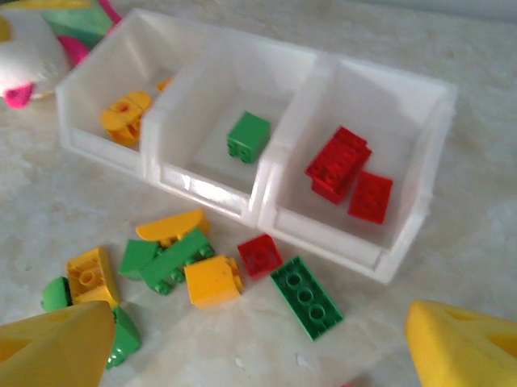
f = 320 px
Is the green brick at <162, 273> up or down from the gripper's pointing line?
Down

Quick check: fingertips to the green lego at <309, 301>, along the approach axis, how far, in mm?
Roughly 127 mm

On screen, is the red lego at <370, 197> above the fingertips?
Yes

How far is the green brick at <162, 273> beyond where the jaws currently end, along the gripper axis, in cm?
Roughly 14.8 cm

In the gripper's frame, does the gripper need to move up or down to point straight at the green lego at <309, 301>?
Down

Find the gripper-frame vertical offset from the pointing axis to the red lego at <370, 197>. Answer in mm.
57 mm down

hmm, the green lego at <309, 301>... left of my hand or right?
Right

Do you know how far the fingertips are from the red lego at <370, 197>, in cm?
Roughly 22.9 cm

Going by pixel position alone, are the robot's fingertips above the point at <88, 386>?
Yes

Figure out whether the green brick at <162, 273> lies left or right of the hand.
Left

